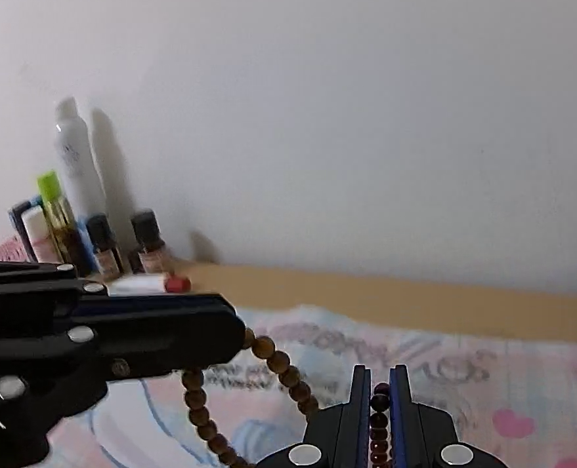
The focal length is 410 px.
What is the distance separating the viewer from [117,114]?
46.1cm

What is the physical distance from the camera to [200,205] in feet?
1.549

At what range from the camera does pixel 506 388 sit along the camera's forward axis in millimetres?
255

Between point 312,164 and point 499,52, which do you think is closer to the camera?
point 499,52

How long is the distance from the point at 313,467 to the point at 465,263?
1.158ft

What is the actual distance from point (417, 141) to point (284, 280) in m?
0.205

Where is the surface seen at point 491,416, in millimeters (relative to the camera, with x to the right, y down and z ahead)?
(140, 128, 237)

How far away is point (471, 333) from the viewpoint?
0.322 metres

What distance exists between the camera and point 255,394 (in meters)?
0.282

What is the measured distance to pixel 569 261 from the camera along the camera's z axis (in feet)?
1.072

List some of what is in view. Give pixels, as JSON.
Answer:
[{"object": "dark red bead bracelet", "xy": [379, 443]}, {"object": "red cap", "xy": [178, 284]}]

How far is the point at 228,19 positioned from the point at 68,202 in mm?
324

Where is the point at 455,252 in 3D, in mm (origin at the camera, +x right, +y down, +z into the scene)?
(165, 17, 377)

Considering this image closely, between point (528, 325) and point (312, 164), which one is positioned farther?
point (312, 164)

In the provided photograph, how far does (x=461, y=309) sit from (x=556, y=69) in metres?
0.242

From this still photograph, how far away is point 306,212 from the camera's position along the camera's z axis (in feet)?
1.403

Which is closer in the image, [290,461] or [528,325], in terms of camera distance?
[290,461]

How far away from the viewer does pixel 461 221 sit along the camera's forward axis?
35.9 cm
